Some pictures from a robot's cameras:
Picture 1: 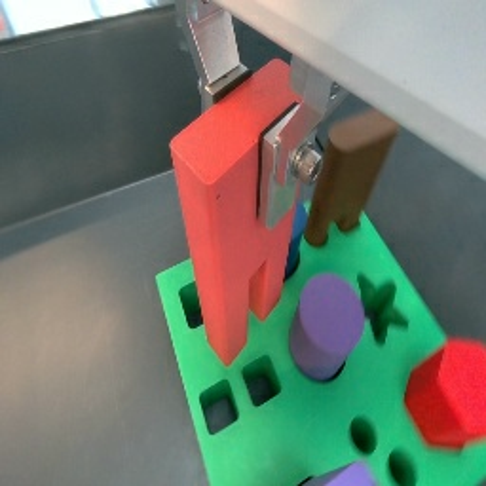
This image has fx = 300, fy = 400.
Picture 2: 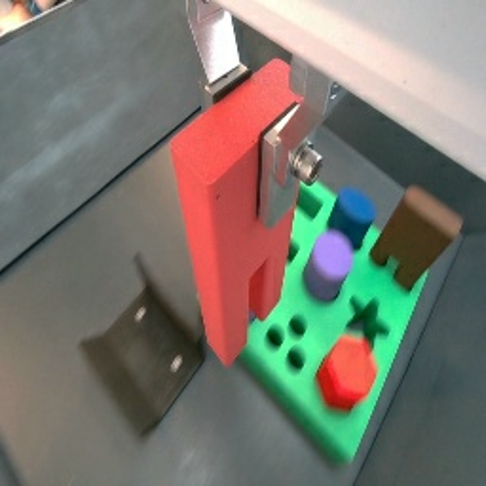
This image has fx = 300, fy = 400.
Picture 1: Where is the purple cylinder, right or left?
right
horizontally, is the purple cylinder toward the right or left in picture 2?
right
